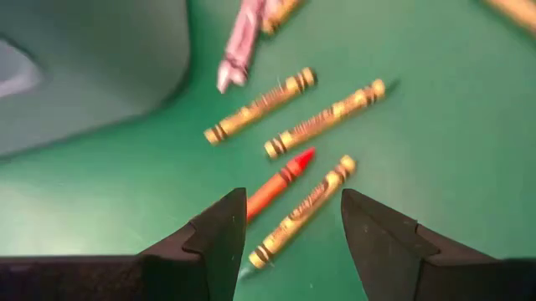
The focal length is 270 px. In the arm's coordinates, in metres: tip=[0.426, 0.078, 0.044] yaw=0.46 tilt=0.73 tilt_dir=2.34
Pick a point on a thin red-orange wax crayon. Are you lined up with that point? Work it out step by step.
Thin red-orange wax crayon: at (283, 178)
Spot straight below the gripper: (309, 212)
Gap right in the image ~ -0.014 m
Gap up in the image ~ 0.019 m
Image right, in the arm's axes = (cos(yaw), sin(yaw)) = (cos(0.46), sin(0.46)) = (0.896, 0.444)
Image up, in the arm's axes = (-sin(yaw), cos(yaw)) = (-0.444, 0.896)
Move = gap right * image right + gap up * image up = -0.014 * (0.896, 0.444) + 0.019 * (-0.444, 0.896) = (-0.021, 0.011) m
Target = tip + move = (0.426, 0.078) + (-0.021, 0.011) = (0.405, 0.089) m
Length of the move = sqrt((-0.021)**2 + 0.011**2) = 0.024 m
Lined up (within 0.02 m)? 0.024 >= 0.02, so no
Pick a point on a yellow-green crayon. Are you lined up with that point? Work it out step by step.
Yellow-green crayon: at (302, 80)
Spot straight below the gripper: (309, 212)
Gap right in the image ~ 0.001 m
Gap up in the image ~ 0.080 m
Image right, in the arm's axes = (cos(yaw), sin(yaw)) = (cos(0.46), sin(0.46)) = (0.896, 0.444)
Image up, in the arm's axes = (-sin(yaw), cos(yaw)) = (-0.444, 0.896)
Move = gap right * image right + gap up * image up = 0.001 * (0.896, 0.444) + 0.080 * (-0.444, 0.896) = (-0.035, 0.072) m
Target = tip + move = (0.426, 0.078) + (-0.035, 0.072) = (0.391, 0.150) m
Length of the move = sqrt((-0.035)**2 + 0.072**2) = 0.080 m
Lined up (within 0.02 m)? 0.080 >= 0.02, so no
